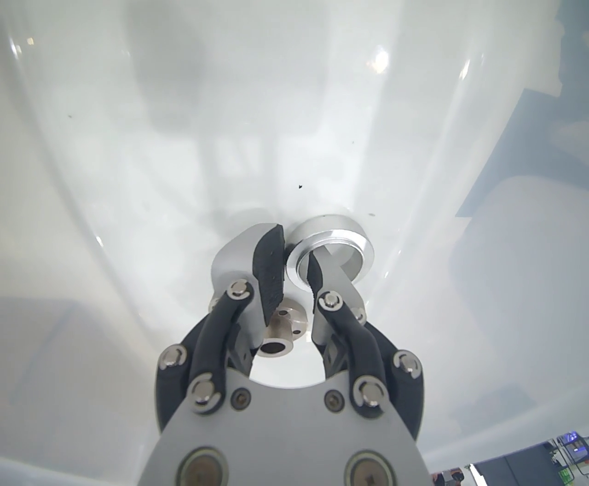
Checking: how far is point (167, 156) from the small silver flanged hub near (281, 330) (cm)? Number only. 12.1
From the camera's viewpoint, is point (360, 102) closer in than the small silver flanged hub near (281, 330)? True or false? true
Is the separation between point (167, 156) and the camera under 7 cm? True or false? false
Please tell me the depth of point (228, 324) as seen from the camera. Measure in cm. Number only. 7.8
